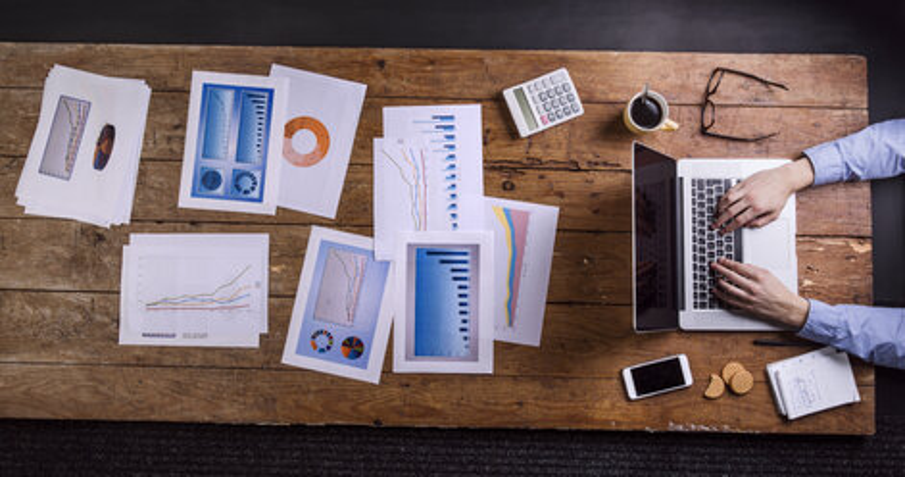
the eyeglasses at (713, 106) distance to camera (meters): 1.3
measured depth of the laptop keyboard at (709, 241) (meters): 1.3
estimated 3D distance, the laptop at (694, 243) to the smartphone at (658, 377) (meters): 0.3
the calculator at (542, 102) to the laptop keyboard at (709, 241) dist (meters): 0.4
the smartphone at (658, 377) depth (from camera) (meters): 1.3
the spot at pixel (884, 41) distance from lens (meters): 1.5
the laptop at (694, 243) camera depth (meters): 1.3
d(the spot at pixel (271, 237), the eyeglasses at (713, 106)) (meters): 1.0
